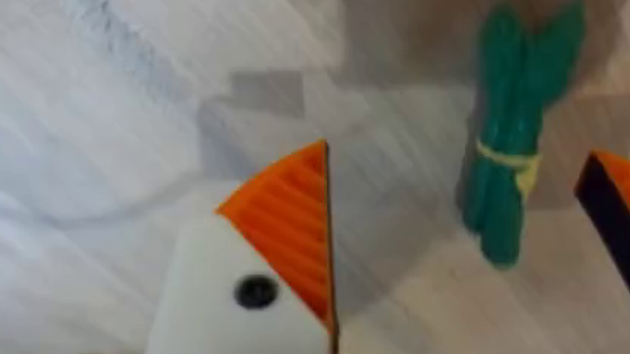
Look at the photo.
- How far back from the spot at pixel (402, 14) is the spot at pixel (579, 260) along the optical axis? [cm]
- About 5.3 centimeters.
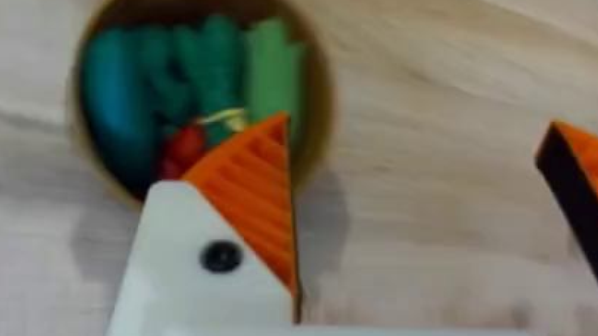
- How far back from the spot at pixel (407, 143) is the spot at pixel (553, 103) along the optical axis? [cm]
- About 8.6 centimeters.
